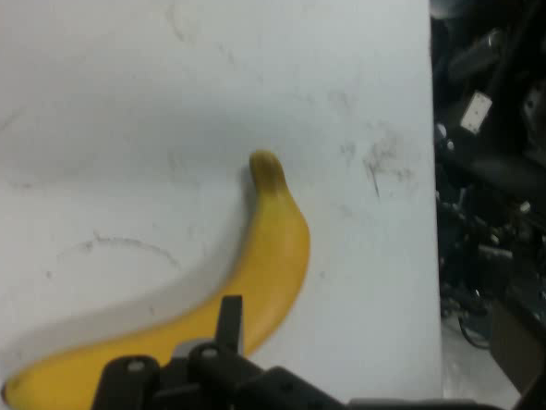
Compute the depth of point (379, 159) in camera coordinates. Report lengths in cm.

34.6 cm

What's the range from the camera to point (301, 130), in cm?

33.9 cm

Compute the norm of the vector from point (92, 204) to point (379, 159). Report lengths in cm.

17.3 cm

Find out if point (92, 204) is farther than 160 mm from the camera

Yes

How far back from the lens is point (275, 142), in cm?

33.7 cm

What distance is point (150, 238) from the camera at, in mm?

326 mm

